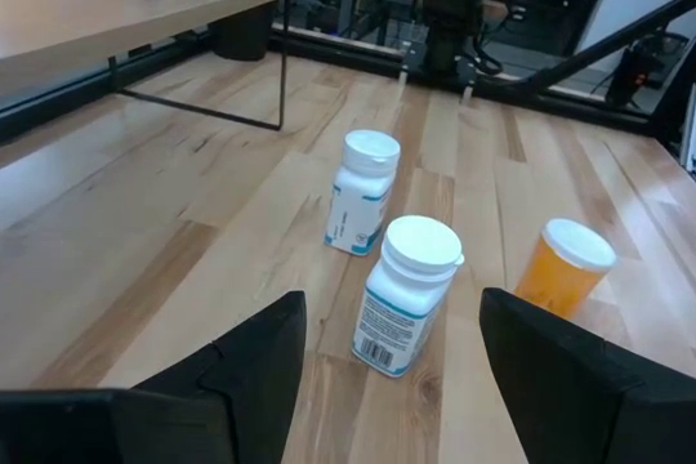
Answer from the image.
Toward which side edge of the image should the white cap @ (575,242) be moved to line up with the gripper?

left

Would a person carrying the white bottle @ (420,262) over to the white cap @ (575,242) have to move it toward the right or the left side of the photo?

right

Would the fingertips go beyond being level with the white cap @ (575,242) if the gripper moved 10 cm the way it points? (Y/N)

N

